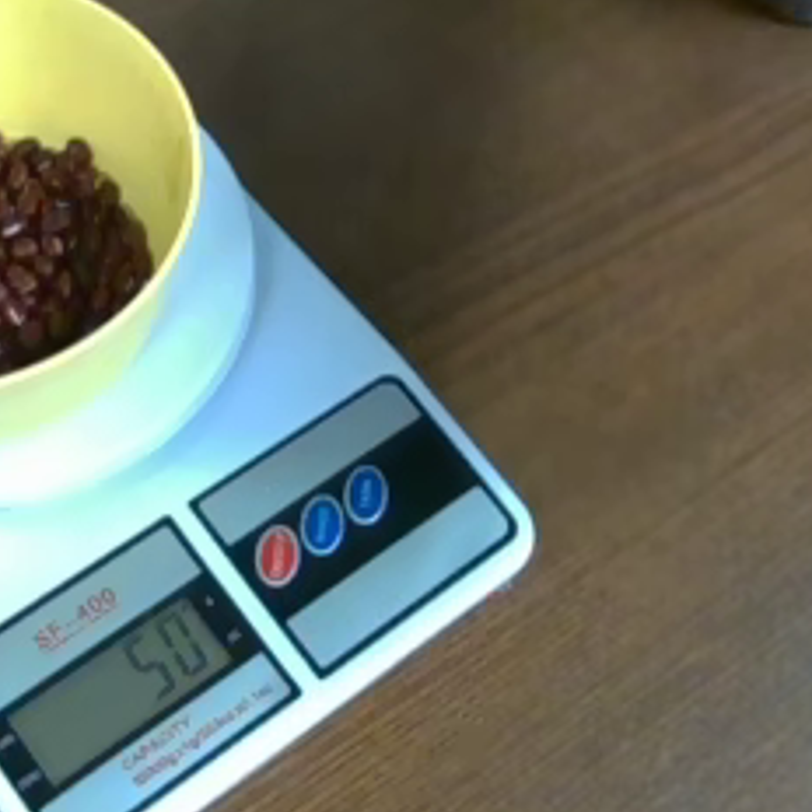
physical length of the display:
5.2 centimeters
the display breadth:
2.0 centimeters
sensor-to-scale distance:
28.2 centimeters
depth of the display:
27.6 centimeters
